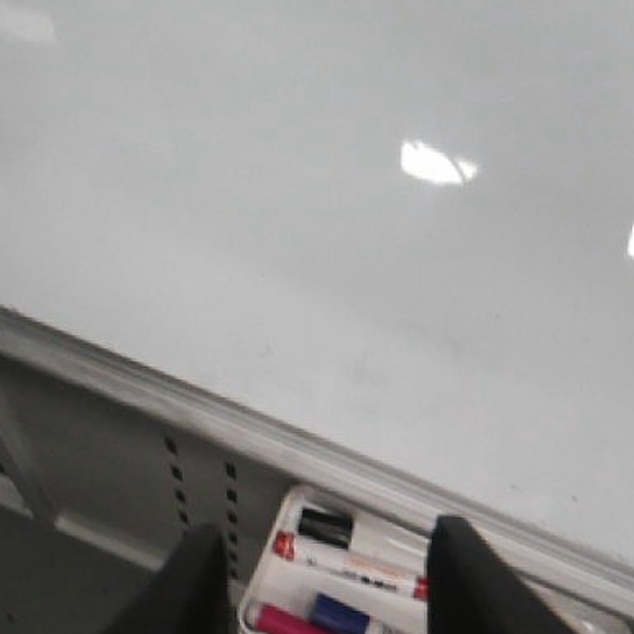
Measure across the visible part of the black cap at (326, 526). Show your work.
Real size ≈ 3.0 cm
Edges: (299, 520), (350, 533)
Size in pixels = sqrt((350 - 299)^2 + (533 - 520)^2) = 53 px
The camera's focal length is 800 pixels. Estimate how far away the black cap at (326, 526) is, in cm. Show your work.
Distance from the camera = focal length * real size / size in pixels = 800 * 3.0 / 53 = 45.3 cm
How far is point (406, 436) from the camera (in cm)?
30.8
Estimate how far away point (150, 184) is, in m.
0.301
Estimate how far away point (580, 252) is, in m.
0.276
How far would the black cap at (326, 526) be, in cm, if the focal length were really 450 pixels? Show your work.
Distance from the camera = focal length * real size / size in pixels = 450 * 3.0 / 53 = 25.5 cm
